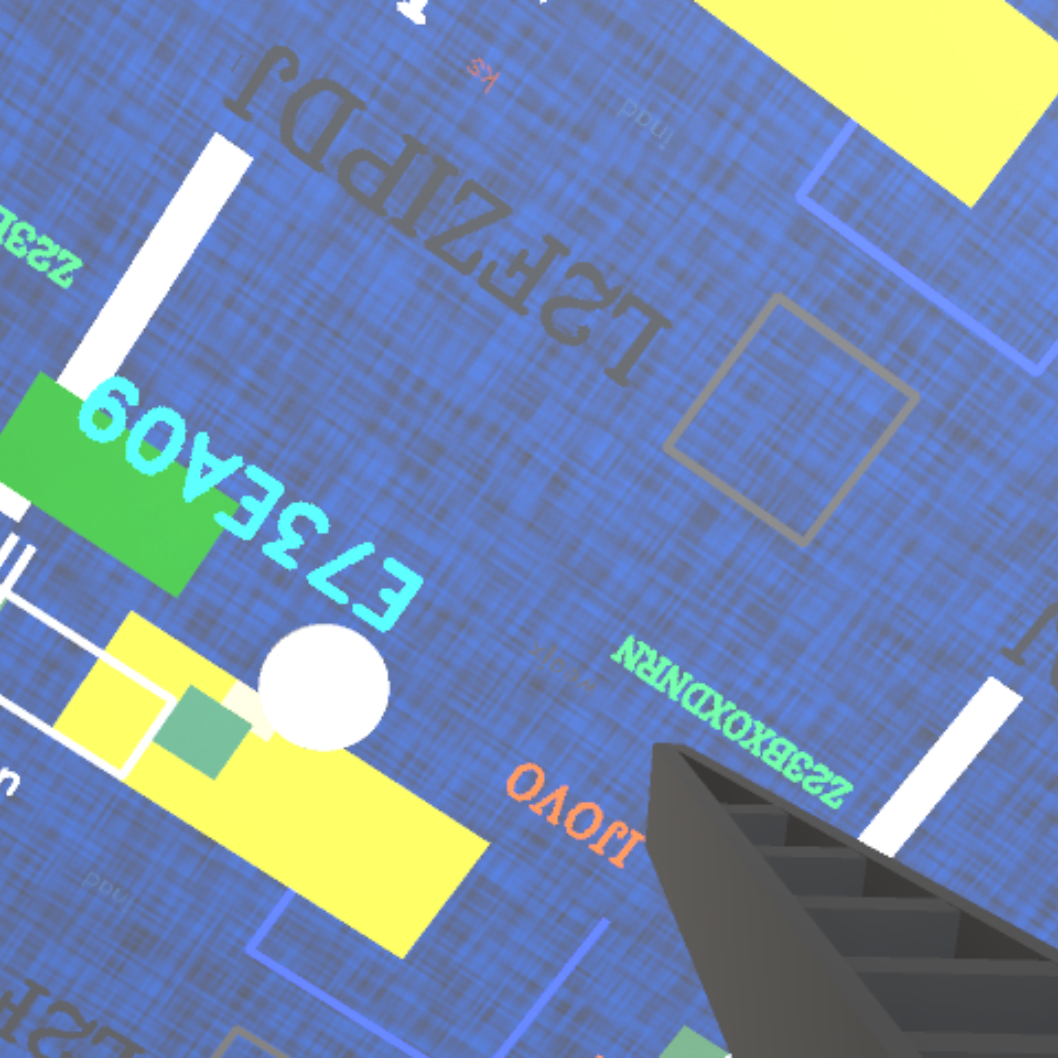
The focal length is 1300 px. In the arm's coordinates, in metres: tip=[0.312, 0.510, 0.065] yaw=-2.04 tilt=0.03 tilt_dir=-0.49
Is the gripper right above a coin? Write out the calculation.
Coin: at (322, 686)
Where the gripper would land: (289, 600)
Offset right in the image ≈ 0.006 m
Offset up in the image ≈ -0.017 m
Image right, in the arm's axes = (cos(yaw), sin(yaw)) = (cos(-2.04), sin(-2.04)) = (-0.452, -0.892)
Image up, in the arm's axes = (-sin(yaw), cos(yaw)) = (0.892, -0.452)
Move = offset right × image right + offset up × image up = 0.006 × (-0.452, -0.892) + (-0.017) × (0.892, -0.452) = (-0.018, 0.002) m
Target = tip + move = (0.312, 0.510) + (-0.018, 0.002) = (0.294, 0.512) m
Length of the move = √((-0.018)² + 0.002²) = 0.018 m
Lined up (within 0.02 m)? 0.018 < 0.02, so yes
